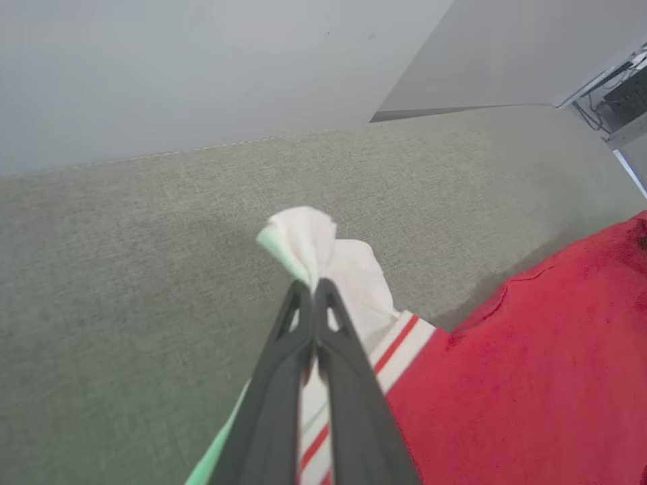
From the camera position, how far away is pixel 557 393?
0.212 meters

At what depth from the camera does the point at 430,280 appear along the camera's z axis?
22.9 cm

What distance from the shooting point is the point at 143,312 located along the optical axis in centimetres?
15.4

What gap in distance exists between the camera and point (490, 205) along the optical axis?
30.3cm

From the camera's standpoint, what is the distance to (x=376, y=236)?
0.759 feet

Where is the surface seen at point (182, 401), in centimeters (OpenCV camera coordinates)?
(-6.1, 6.9, 14.3)

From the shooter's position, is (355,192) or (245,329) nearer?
(245,329)

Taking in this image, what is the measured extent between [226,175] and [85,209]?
3.11 inches

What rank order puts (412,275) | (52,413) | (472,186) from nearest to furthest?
1. (52,413)
2. (412,275)
3. (472,186)

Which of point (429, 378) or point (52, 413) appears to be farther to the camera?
point (429, 378)

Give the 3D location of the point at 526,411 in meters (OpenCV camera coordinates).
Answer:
(0.119, 0.100, 0.196)

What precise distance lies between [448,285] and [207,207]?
0.169 m

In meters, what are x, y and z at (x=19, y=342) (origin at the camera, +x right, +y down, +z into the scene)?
(-0.127, 0.042, 0.131)

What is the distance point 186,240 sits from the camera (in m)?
0.179

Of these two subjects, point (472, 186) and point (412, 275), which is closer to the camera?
point (412, 275)

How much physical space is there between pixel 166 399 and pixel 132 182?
0.117m

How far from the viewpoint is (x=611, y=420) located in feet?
0.726

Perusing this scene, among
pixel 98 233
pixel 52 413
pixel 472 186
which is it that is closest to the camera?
pixel 52 413

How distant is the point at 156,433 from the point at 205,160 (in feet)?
0.483

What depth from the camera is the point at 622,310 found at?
265 millimetres

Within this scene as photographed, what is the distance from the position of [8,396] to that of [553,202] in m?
0.447

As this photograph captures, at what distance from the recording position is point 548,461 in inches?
7.51

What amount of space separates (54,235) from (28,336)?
0.162 feet
